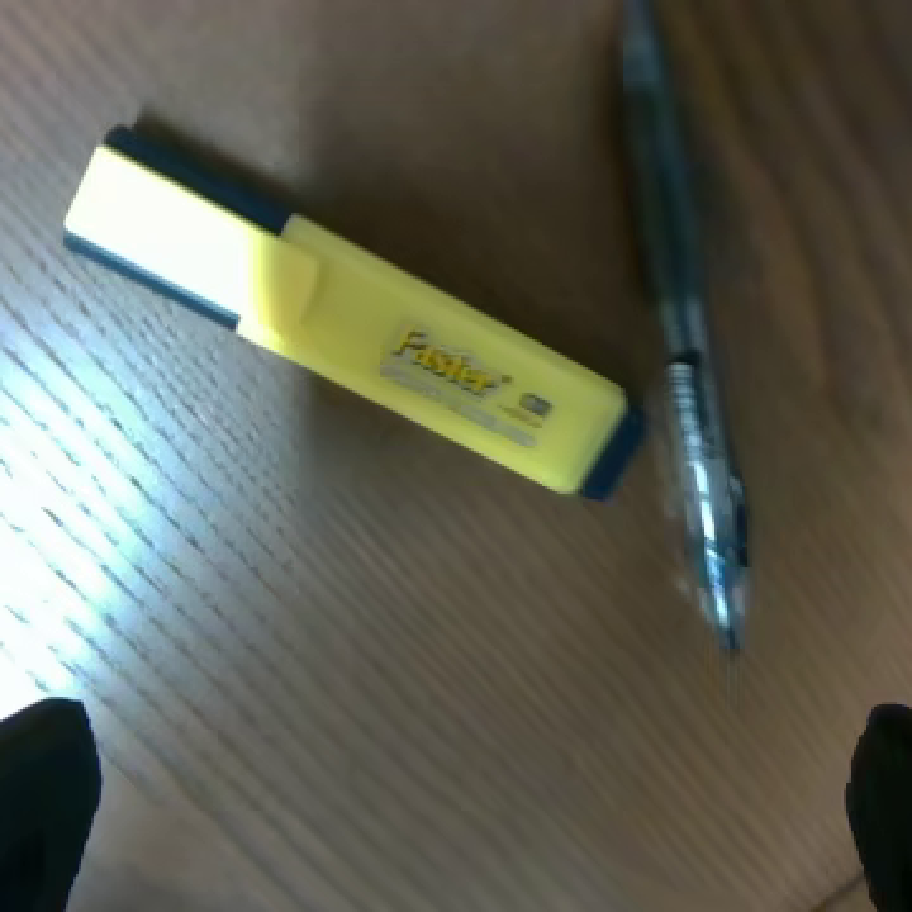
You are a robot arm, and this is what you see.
Question: What does the yellow highlighter measure across?
Answer: 24 millimetres.

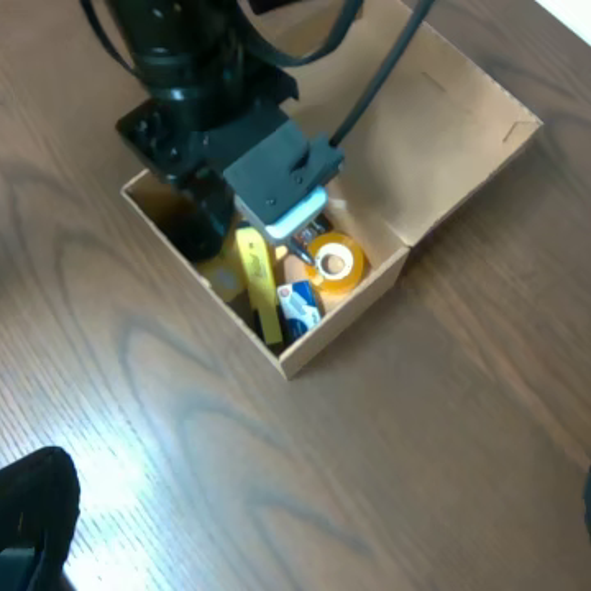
Question: What does the yellow tape roll at 337,270 measure across?
Answer: 47 millimetres.

